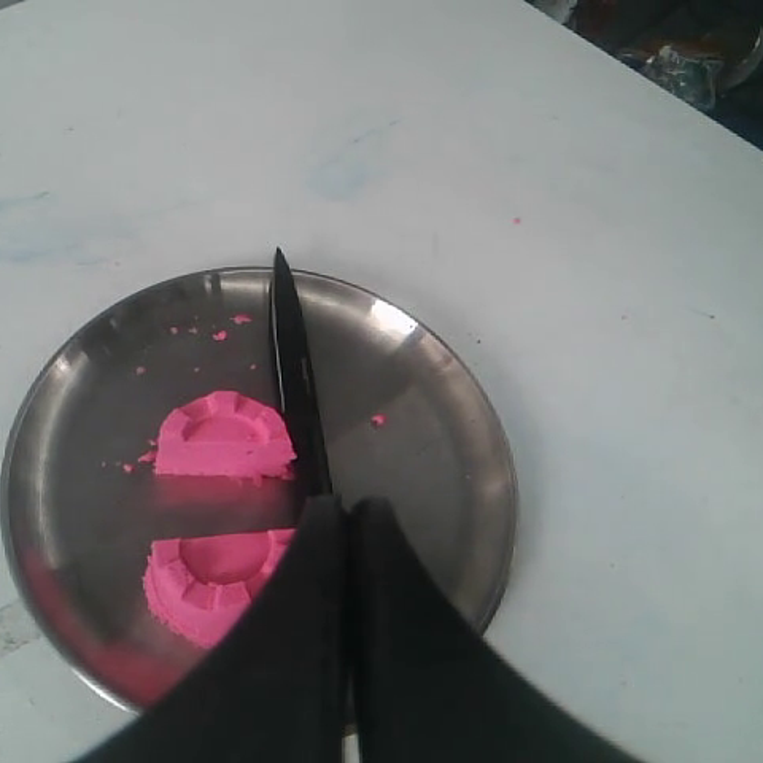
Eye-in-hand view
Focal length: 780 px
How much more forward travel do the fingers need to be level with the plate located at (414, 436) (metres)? 0.299 m
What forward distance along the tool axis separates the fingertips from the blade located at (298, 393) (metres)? 0.307 m
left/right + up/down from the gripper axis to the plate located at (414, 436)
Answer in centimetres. right 4.1 cm, down 13.3 cm
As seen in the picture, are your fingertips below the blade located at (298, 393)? yes
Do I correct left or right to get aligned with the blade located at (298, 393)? left
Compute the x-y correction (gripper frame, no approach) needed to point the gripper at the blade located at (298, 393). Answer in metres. left 0.026 m, down 0.110 m
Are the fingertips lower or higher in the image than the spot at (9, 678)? higher
